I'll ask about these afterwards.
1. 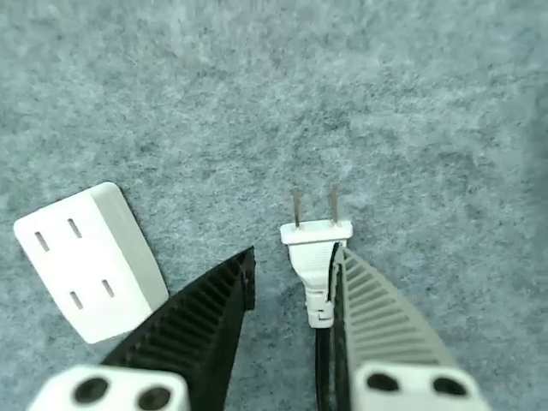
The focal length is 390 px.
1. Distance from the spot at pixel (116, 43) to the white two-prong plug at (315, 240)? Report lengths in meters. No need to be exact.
0.09 m
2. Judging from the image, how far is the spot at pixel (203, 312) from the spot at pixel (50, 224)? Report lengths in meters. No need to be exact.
0.06 m
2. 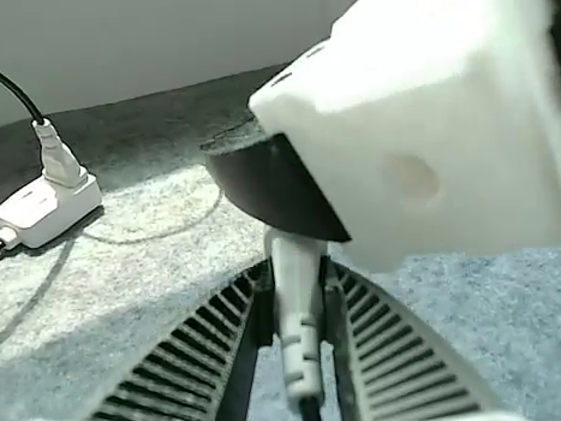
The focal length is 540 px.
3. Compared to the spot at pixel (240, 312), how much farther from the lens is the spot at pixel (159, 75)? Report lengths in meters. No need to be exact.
0.33 m
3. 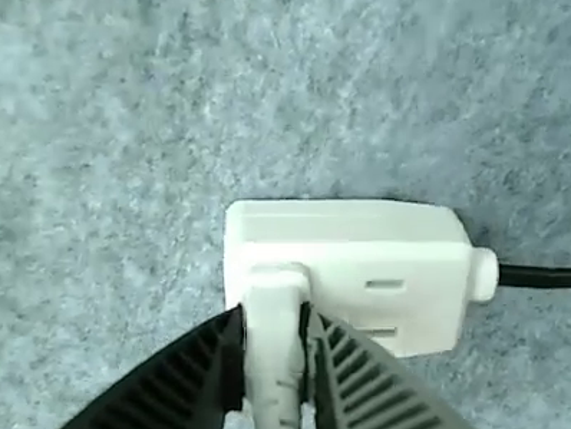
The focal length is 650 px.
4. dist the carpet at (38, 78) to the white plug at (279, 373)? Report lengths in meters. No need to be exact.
0.06 m
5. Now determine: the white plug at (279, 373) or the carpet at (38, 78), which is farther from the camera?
The white plug
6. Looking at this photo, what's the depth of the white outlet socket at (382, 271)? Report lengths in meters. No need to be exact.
0.12 m
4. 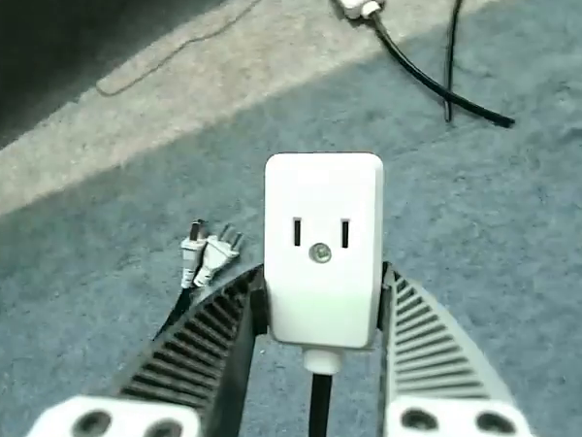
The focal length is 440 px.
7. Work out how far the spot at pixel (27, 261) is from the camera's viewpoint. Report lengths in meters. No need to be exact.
0.38 m
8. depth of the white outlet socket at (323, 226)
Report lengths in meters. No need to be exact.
0.12 m
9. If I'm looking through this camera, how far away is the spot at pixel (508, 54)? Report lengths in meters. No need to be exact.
0.28 m
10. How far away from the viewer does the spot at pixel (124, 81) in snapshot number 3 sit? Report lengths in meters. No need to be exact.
0.10 m
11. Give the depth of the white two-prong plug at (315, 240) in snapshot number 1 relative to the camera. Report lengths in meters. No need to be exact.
0.13 m
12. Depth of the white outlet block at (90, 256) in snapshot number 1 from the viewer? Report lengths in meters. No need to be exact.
0.12 m
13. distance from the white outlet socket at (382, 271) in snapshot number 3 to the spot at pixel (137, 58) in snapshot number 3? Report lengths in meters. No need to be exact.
0.06 m
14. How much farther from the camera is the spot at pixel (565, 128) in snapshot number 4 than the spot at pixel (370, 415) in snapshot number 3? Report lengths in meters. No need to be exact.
0.17 m
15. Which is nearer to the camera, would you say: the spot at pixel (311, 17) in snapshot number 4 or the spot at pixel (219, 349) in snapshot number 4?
The spot at pixel (219, 349) in snapshot number 4
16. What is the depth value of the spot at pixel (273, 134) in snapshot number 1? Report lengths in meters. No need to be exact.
0.13 m
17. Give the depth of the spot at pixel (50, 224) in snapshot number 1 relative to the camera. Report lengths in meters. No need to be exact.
0.12 m
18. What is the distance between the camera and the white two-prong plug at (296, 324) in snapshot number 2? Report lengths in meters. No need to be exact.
0.12 m
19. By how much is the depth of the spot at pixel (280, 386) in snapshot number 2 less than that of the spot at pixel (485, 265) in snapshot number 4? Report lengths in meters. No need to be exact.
0.06 m
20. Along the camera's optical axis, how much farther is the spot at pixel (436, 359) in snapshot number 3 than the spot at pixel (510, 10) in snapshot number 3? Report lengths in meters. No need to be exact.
0.03 m
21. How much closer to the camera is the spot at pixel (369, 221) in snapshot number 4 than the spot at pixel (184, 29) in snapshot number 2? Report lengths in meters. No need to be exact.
0.32 m
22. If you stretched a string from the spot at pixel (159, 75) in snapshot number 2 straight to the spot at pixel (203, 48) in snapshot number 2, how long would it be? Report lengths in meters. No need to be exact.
0.04 m
